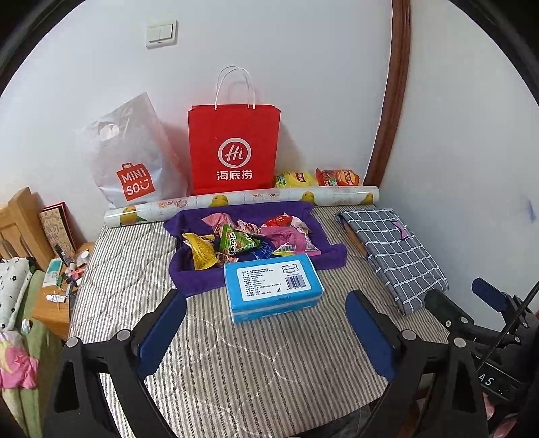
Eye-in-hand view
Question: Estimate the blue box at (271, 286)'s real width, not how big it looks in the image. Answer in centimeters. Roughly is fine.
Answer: Roughly 10 cm.

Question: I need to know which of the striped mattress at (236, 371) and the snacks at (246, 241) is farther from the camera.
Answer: The snacks.

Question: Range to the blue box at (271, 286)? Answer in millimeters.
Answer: Roughly 326 mm.

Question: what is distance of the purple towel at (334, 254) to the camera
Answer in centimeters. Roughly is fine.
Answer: Roughly 43 cm.

